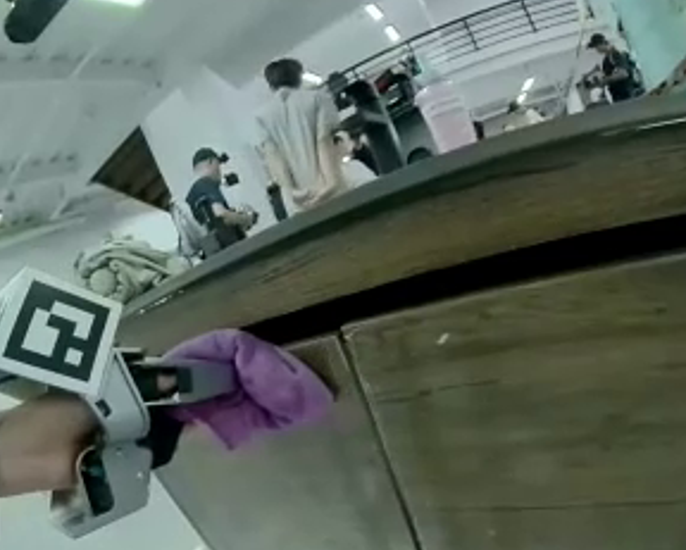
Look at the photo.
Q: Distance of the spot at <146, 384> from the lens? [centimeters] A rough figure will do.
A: That's 21 cm.
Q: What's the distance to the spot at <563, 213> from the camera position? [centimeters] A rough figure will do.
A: The camera is 20 cm from the spot at <563, 213>.
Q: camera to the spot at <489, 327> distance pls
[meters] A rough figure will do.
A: The camera is 0.24 m from the spot at <489, 327>.
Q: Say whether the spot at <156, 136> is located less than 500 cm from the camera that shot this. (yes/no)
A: yes
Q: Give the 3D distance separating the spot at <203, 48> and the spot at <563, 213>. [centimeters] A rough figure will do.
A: About 381 cm apart.
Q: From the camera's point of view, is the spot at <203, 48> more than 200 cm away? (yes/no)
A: yes
